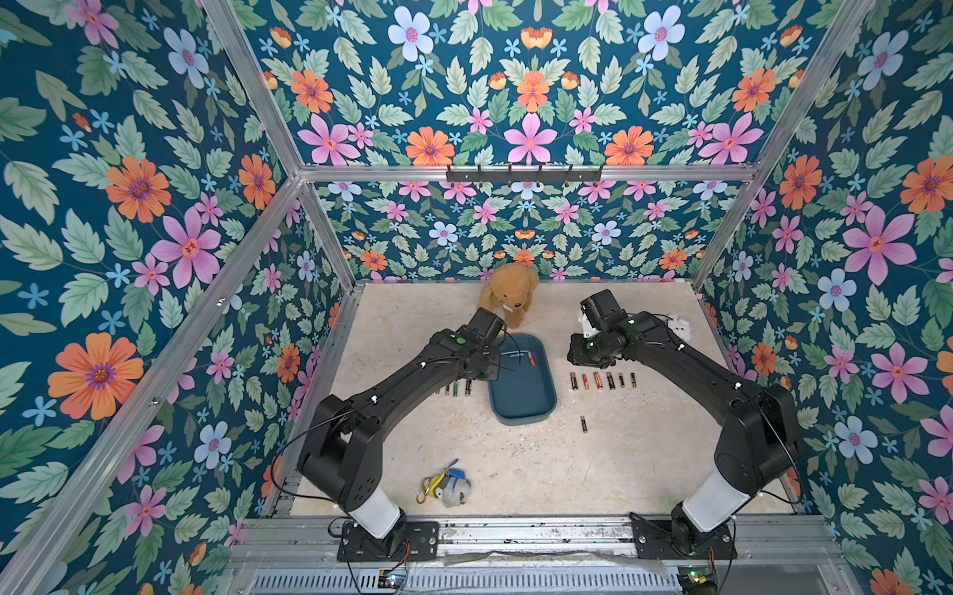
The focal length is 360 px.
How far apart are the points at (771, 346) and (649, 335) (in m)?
0.56
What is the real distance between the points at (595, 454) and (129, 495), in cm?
85.5
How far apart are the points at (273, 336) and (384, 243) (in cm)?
41.9
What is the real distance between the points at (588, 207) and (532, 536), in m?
0.85
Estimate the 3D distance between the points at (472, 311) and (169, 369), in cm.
71.9
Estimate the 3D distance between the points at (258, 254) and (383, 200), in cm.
34.6
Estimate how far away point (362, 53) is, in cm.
75.5
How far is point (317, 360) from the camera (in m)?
1.09
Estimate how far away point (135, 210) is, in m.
0.56
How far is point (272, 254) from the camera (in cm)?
89.2
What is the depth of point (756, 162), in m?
0.93
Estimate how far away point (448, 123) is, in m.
0.87
